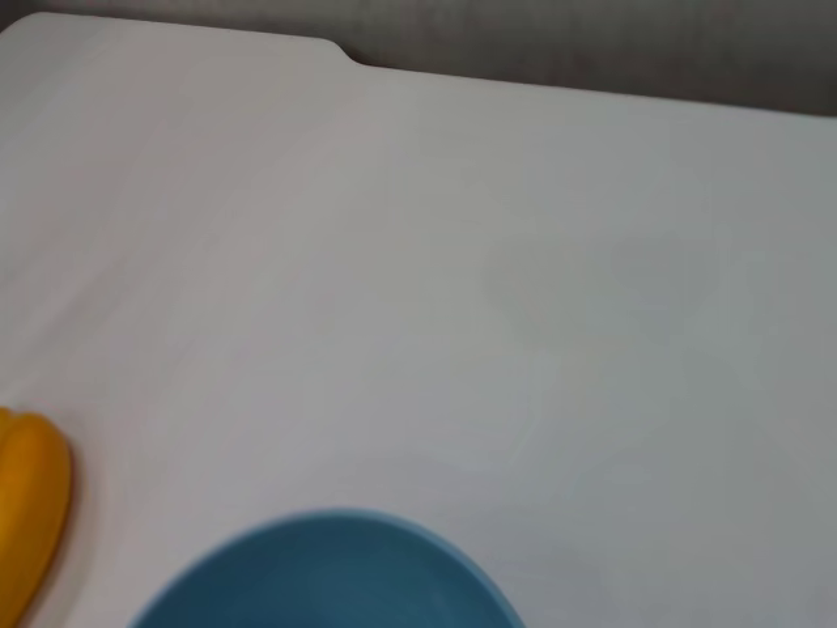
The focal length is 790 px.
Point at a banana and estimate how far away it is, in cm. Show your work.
Location: (35, 467)
Edges: (35, 415), (35, 590)
Size in the image = 590 - 415 = 175 px
Real size ≈ 7.5 cm
Depth = focal length · real size / size in the image = 790 · 7.5 / 175 = 33.9 cm
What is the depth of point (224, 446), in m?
0.354
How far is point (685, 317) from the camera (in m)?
0.334
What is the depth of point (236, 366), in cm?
37.6
